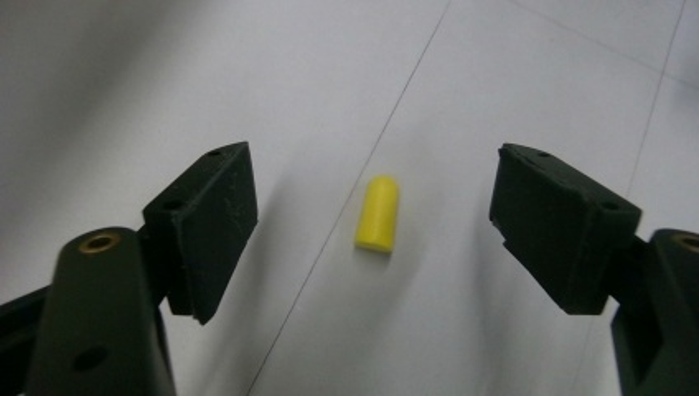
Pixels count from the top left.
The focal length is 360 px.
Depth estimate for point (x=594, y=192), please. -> Depth: 7.6 cm.
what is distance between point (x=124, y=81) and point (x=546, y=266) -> ~14.6 cm
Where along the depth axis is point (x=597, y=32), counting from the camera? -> 15.0 cm, roughly.
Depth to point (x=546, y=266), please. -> Roughly 8.6 cm.
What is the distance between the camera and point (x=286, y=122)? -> Around 12.8 cm.
